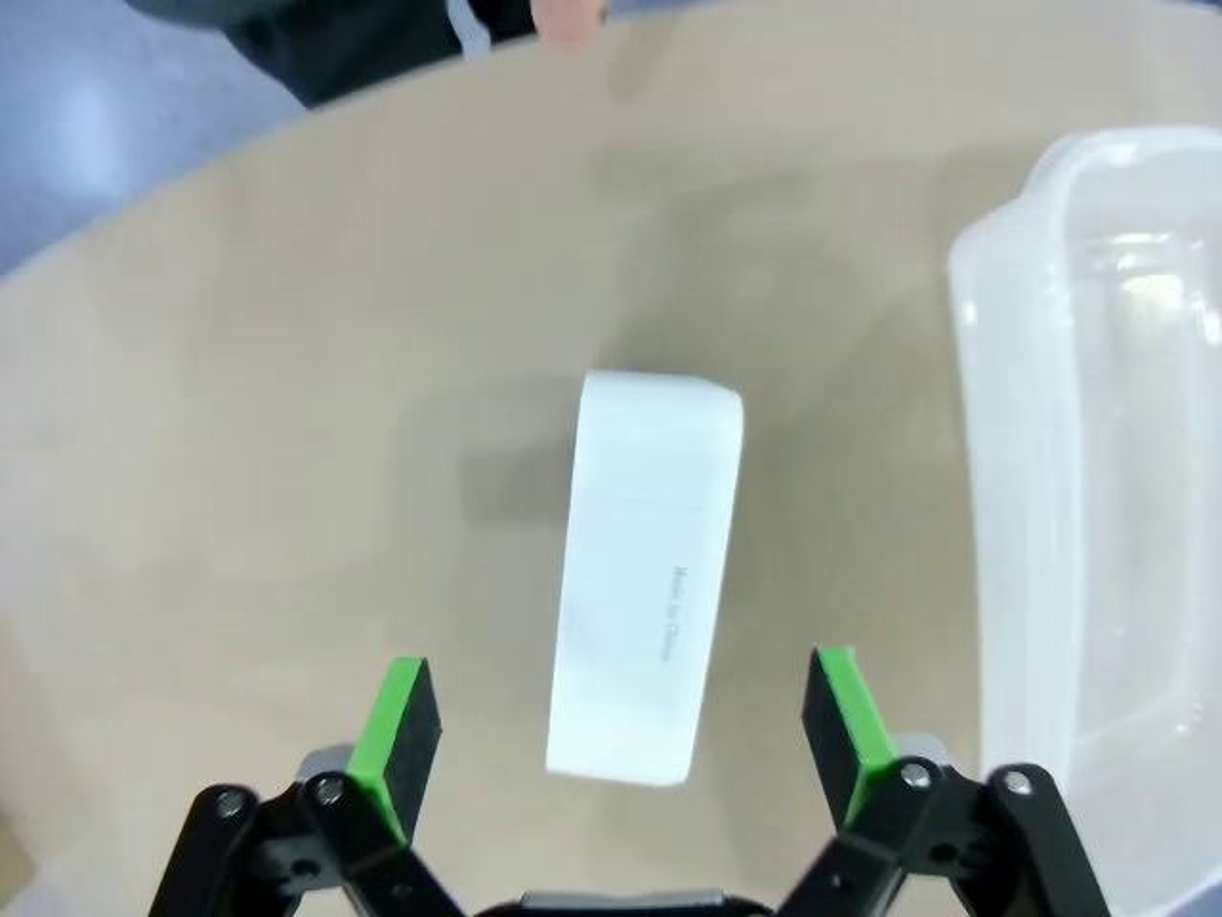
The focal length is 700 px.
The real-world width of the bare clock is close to 4.6 cm.
